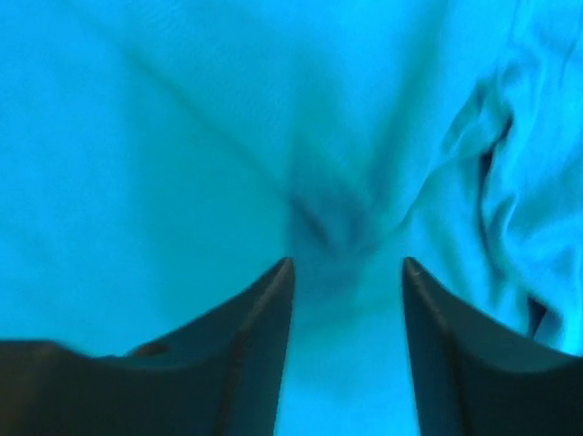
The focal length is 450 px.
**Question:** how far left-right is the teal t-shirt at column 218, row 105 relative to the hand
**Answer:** left: 4.5 centimetres

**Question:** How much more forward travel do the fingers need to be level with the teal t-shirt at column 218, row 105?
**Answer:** approx. 4.5 centimetres

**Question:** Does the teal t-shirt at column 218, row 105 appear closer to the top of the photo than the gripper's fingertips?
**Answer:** yes

